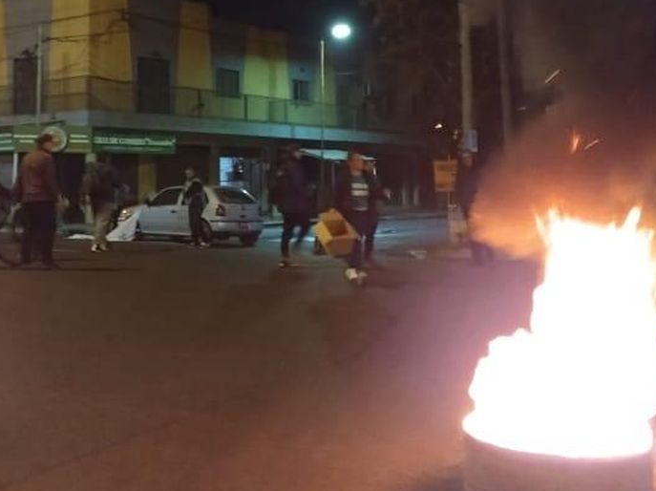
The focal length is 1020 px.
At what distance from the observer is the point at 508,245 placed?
11680 millimetres

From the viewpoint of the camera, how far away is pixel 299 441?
5373 millimetres

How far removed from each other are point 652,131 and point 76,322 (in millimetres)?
5671

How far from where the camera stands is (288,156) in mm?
13811

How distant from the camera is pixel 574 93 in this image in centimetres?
525

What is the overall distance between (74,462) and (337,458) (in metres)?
1.28

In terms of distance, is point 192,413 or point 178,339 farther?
point 178,339

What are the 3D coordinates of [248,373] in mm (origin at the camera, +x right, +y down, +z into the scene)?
(-544, 865, 7012)

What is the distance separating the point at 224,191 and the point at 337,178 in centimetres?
872

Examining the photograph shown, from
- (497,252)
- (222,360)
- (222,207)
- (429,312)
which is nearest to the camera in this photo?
(222,360)

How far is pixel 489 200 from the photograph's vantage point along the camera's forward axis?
9.18 m

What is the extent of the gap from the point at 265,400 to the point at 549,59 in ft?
8.62

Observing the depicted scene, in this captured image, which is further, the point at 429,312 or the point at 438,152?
the point at 438,152

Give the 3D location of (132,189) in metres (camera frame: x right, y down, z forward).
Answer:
(-6.71, -1.92, 34.50)

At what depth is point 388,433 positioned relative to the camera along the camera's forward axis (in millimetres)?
5565

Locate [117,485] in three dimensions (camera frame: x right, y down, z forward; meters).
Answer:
(-0.94, 1.07, 4.63)

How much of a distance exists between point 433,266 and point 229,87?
2457 centimetres

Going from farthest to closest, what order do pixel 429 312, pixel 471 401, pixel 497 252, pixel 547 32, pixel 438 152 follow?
pixel 438 152, pixel 497 252, pixel 429 312, pixel 471 401, pixel 547 32

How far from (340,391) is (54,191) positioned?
7764 mm

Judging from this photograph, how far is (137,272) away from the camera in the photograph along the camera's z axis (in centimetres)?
1345

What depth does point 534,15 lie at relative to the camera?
531cm

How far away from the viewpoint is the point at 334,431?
559cm

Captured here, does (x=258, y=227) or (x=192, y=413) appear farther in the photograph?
(x=258, y=227)
